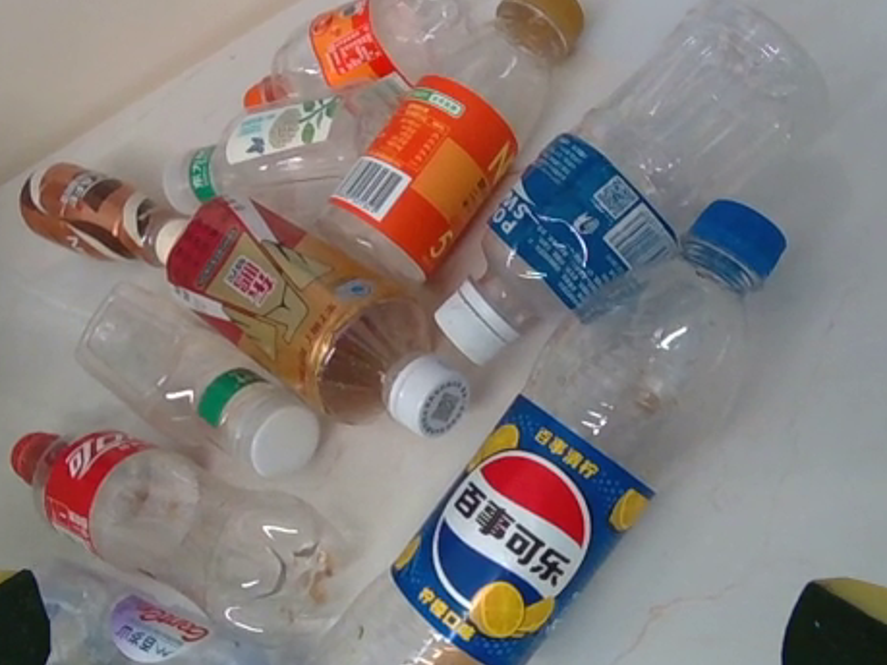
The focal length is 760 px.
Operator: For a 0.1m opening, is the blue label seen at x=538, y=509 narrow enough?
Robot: yep
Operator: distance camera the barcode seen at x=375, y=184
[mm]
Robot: approximately 331mm
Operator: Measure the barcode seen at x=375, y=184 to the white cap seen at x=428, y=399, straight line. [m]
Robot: approximately 0.099m
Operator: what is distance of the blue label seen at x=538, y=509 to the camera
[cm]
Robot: approximately 23.9cm
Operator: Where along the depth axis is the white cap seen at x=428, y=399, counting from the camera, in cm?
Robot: approximately 29.7cm
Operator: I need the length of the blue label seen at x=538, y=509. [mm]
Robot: approximately 75mm
